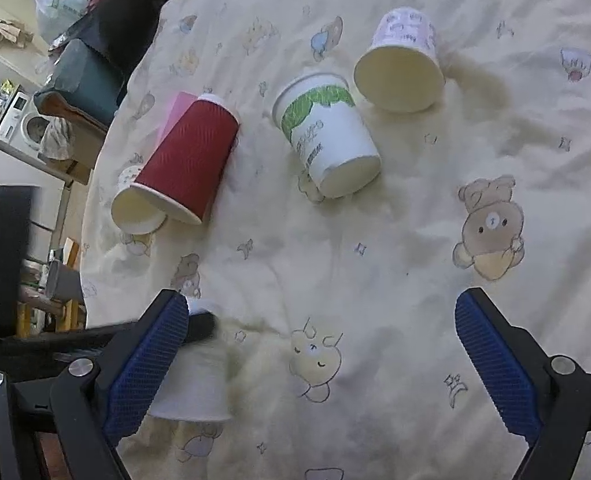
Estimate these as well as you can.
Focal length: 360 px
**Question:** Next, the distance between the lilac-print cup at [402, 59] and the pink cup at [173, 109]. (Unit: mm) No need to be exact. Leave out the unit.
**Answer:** 287

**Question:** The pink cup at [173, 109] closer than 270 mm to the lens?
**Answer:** nope

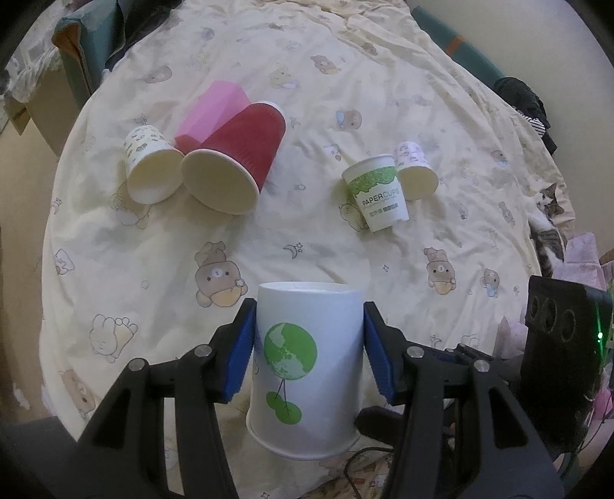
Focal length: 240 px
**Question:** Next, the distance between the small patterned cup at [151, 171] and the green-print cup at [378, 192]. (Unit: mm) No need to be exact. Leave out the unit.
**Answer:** 245

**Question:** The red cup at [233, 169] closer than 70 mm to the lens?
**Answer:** nope

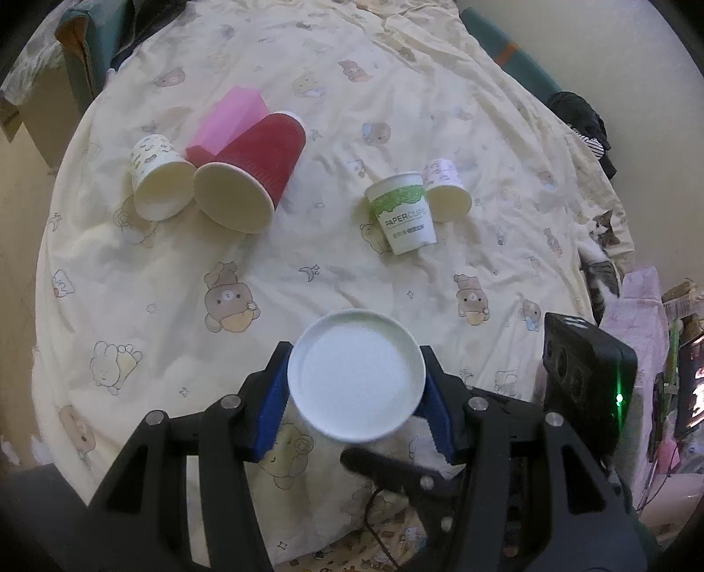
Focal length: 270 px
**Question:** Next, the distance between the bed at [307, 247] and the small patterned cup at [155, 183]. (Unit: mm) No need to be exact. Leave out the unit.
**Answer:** 168

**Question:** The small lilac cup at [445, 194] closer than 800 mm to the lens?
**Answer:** yep

